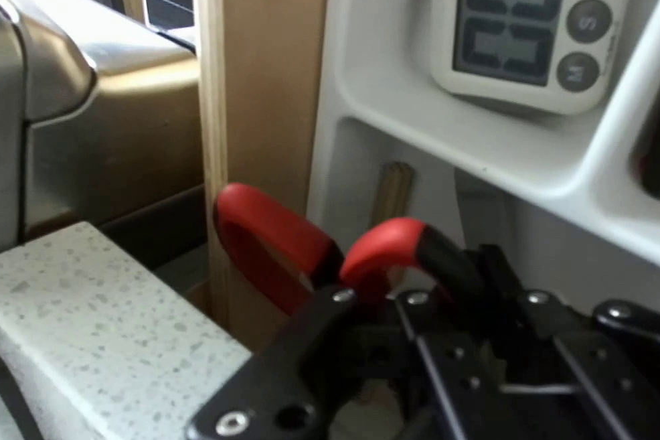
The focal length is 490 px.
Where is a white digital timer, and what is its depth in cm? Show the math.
Position in the image: (525, 33)
Edge pixels: (431, 47), (615, 47)
Size in pixels = 615 - 431 = 184 px
Physical size ≈ 6.1 cm
Distance = focal length × physical size / size in pixels = 490 × 6.1 / 184 = 16.2 cm
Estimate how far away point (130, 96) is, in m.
0.169
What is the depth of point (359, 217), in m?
0.232
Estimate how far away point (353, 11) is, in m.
0.164
